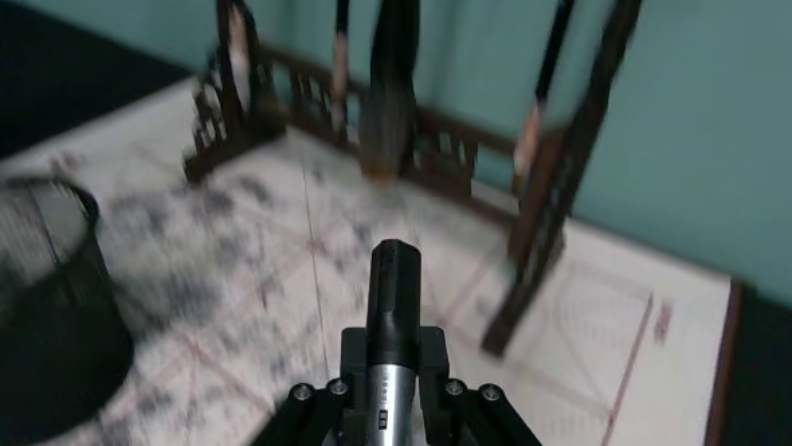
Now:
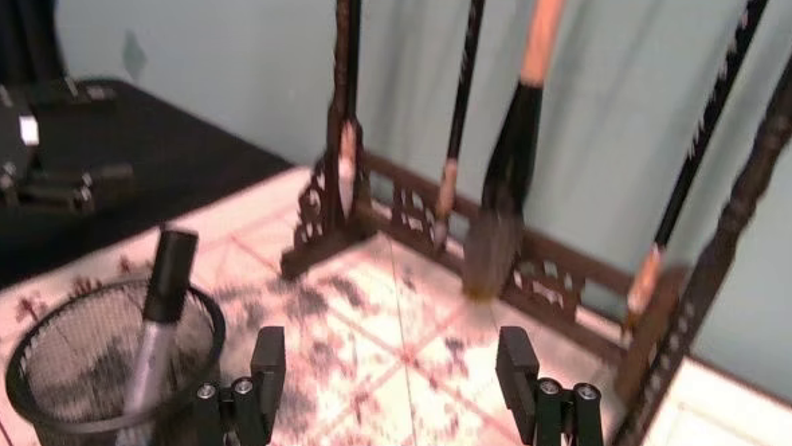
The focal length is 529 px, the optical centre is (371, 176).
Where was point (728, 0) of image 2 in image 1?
out of view
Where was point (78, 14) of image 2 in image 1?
out of view
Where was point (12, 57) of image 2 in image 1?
out of view
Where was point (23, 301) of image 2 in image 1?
out of view
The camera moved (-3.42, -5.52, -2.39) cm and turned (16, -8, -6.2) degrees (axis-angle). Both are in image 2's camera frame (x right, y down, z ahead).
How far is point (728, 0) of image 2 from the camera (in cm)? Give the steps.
Same point in image 1: out of view, so can't triangulate
Depth by eye ≈ 31.4 cm
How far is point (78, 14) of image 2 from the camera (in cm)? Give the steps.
Same point in image 1: out of view, so can't triangulate
Depth by eye ≈ 88.9 cm
